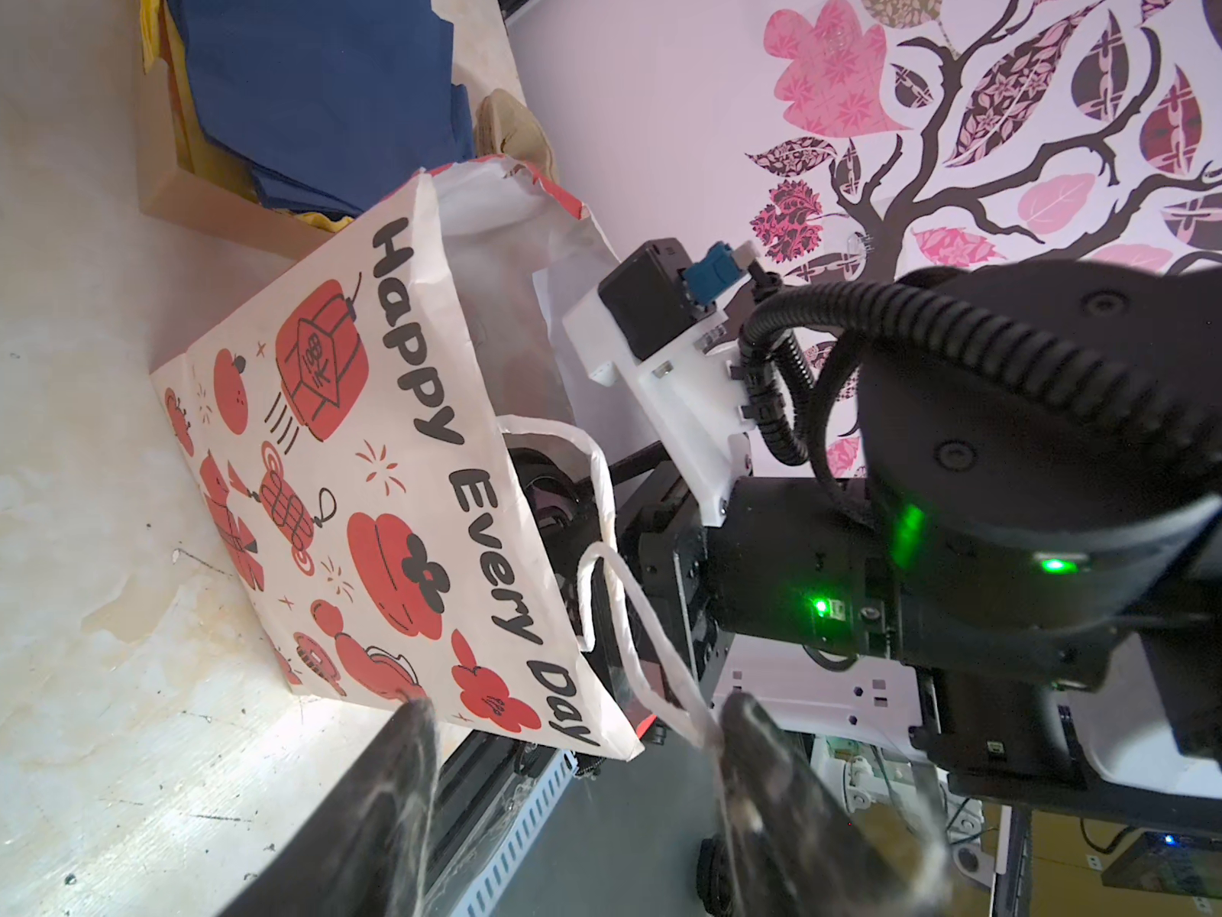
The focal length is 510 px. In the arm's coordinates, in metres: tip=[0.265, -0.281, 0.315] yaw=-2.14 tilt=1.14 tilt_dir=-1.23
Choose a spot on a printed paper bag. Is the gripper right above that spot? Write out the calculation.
Printed paper bag: pixel (329, 409)
Where the gripper would land: (94, 666)
Offset right in the image: about 0.006 m
Offset up in the image: about 0.089 m
Image right, in the arm's axes = (cos(yaw), sin(yaw)) = (cos(-2.14), sin(-2.14)) = (-0.539, -0.842)
Image up, in the arm's axes = (-sin(yaw), cos(yaw)) = (0.842, -0.539)
Move = offset right * image right + offset up * image up = 0.006 * (-0.539, -0.842) + 0.089 * (0.842, -0.539) = (0.072, -0.053) m
New position = tip + move = (0.265, -0.281) + (0.072, -0.053) = (0.337, -0.334) m
Distance to move = sqrt(0.072^2 + (-0.053)^2) = 0.089 m
Lined up (within 0.02 m)? 0.089 >= 0.02, so no
